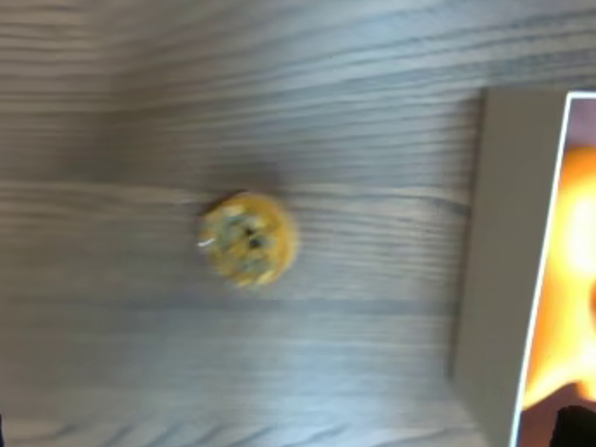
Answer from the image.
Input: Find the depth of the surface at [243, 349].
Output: It's roughly 36.1 cm from the lens.
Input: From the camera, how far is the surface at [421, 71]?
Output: Maybe 32.6 cm.
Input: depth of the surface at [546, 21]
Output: Its depth is about 32.4 cm.
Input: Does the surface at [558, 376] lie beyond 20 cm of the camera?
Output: Yes.
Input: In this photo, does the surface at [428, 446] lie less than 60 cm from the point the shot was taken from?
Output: Yes.
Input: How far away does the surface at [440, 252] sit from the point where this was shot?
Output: The surface at [440, 252] sits about 35.3 cm away.
